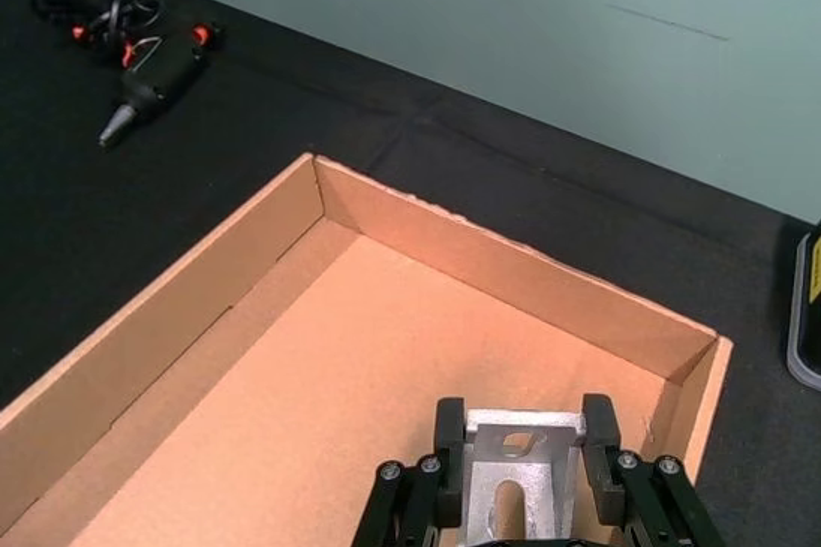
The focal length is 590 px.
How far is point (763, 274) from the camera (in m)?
0.30
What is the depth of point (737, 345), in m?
0.27
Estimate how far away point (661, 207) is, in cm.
32.5
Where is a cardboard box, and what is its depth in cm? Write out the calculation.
Location: (211, 438)
Edges: (59, 364), (725, 364)
Apparent size = 725 − 59 = 666 px
Actual size ≈ 23.2 cm
Depth = focal length × actual size / apparent size = 590 × 23.2 / 666 = 20.6 cm
